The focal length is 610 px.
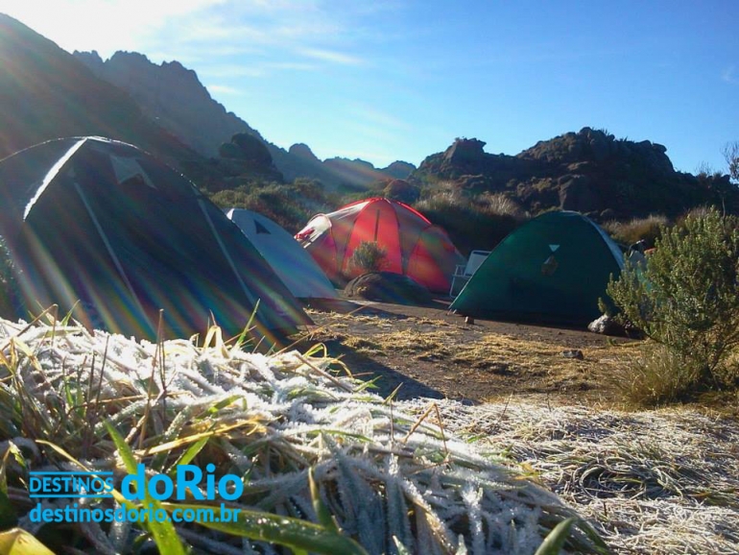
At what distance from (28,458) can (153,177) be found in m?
5.04

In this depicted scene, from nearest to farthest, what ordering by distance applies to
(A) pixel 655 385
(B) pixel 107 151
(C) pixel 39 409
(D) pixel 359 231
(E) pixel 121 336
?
1. (C) pixel 39 409
2. (E) pixel 121 336
3. (A) pixel 655 385
4. (B) pixel 107 151
5. (D) pixel 359 231

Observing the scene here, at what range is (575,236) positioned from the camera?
31.0ft

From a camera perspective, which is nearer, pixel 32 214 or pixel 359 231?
pixel 32 214

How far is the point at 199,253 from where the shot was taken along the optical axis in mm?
5668

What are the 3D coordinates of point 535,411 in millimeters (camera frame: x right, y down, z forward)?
(656, 531, 2418)

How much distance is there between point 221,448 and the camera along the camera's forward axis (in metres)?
1.06

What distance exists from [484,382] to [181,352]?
374 cm

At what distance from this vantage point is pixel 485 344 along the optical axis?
21.6 ft

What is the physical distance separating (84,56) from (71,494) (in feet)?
275

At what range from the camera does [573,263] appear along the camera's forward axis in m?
9.34

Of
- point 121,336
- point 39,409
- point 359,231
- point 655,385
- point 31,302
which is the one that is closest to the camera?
point 39,409

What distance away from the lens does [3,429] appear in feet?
3.42

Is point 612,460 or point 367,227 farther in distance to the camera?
point 367,227

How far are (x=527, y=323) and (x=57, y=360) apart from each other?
8.28 meters

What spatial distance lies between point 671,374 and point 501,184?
36097 mm

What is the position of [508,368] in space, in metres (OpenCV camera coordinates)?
(1.23, 0.81, 5.41)

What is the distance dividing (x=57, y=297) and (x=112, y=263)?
1.62 ft

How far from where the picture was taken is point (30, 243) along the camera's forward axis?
16.1 ft

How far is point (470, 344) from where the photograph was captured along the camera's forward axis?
21.6ft

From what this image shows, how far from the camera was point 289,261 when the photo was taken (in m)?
10.2

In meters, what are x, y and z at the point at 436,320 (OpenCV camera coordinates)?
(0.93, 0.59, 8.48)

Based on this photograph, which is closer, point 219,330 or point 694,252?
point 219,330
